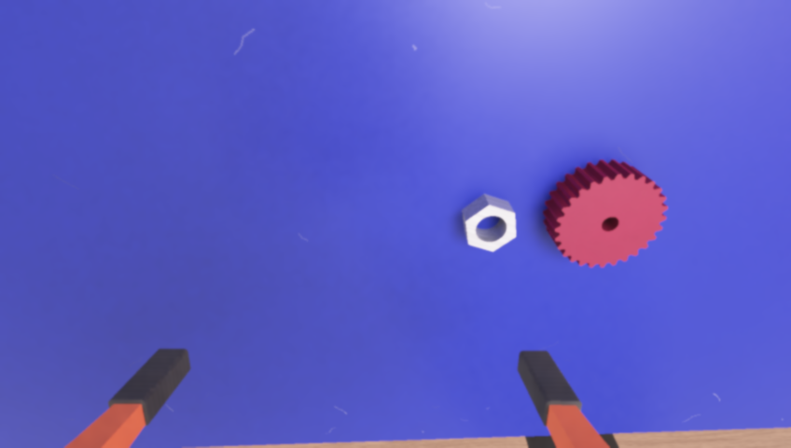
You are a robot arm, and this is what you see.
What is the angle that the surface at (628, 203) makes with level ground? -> 0°
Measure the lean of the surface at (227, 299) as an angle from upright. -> 90°
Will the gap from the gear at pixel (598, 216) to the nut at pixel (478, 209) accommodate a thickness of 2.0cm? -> no
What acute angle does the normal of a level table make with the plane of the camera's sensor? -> 59°
